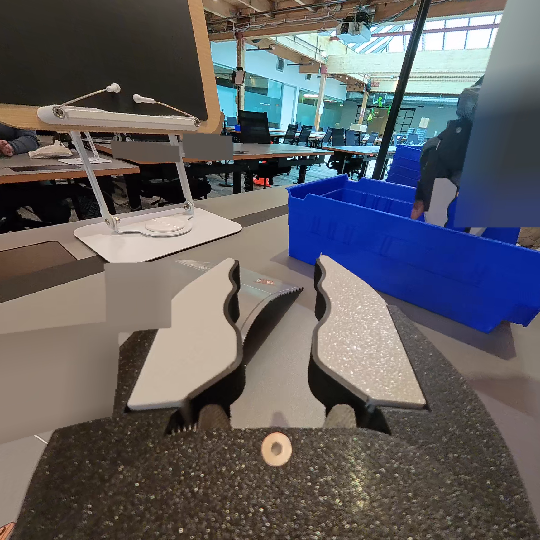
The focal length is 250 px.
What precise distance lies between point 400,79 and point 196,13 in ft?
4.374

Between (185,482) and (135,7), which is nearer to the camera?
(185,482)

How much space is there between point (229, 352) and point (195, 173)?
199.2 centimetres

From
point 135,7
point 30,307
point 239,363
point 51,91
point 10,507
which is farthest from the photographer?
point 135,7

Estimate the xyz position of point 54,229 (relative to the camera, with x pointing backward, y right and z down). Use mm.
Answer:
(-404, -331, -61)

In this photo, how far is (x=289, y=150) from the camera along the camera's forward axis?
2.786 metres

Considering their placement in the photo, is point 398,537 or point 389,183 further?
point 389,183

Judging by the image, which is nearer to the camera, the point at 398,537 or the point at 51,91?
the point at 398,537

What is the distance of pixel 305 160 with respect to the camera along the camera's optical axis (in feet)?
9.472

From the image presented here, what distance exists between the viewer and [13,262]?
0.317 metres

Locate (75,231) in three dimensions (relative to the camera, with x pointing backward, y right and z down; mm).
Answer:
(-397, -295, -58)

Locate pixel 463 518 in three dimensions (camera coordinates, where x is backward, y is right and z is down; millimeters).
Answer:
(-39, 32, 41)

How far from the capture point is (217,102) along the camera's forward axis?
1.565 feet

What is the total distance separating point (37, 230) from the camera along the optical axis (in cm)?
39.9

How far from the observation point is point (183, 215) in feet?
1.600

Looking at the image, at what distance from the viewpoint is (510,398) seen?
196 millimetres

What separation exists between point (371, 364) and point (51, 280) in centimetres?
35.2

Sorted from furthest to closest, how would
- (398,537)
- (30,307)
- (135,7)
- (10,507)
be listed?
1. (135,7)
2. (30,307)
3. (10,507)
4. (398,537)

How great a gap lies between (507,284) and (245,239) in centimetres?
34.1

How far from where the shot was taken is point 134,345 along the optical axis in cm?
7.8

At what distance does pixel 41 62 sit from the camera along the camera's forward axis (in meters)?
0.301

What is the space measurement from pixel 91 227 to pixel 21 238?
0.271 feet

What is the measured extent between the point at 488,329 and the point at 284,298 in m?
0.223
